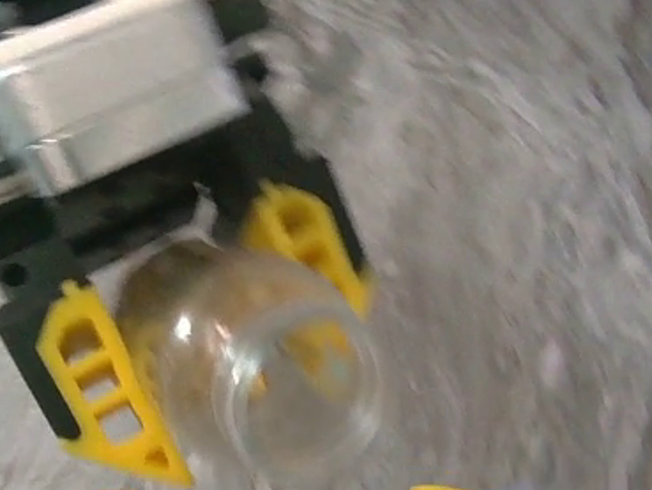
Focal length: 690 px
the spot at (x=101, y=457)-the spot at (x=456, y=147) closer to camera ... spot at (x=101, y=457)
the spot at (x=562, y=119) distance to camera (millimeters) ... 573
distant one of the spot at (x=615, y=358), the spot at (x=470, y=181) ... spot at (x=470, y=181)
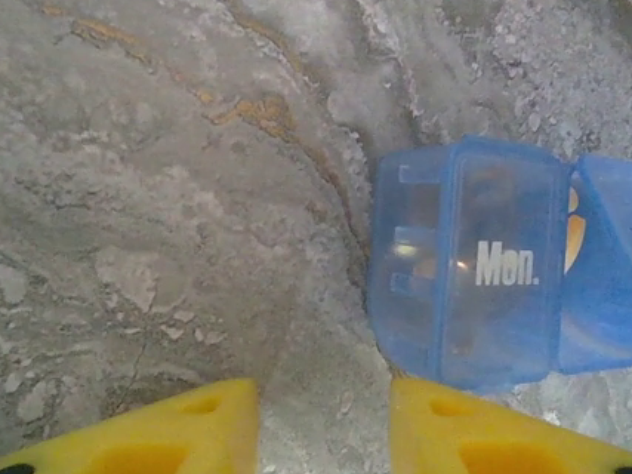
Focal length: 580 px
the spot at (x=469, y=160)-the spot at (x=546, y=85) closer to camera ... spot at (x=469, y=160)
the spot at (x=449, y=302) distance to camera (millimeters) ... 91
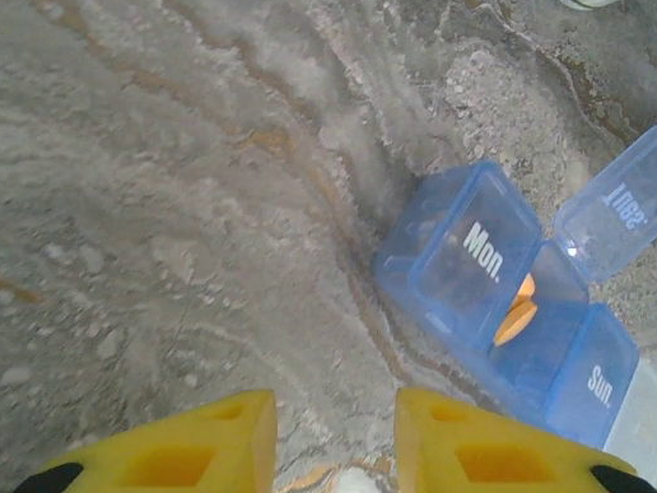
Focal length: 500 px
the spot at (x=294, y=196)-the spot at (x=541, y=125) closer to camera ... spot at (x=294, y=196)
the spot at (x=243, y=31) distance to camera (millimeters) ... 110
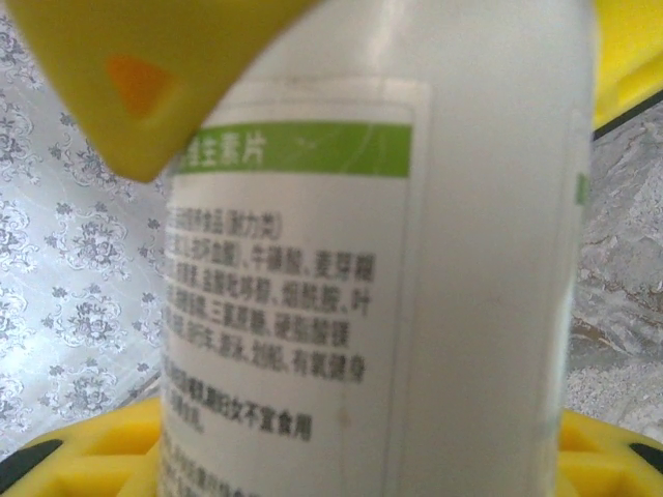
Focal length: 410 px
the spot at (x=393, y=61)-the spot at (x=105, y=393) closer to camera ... spot at (x=393, y=61)
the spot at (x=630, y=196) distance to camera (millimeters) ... 374
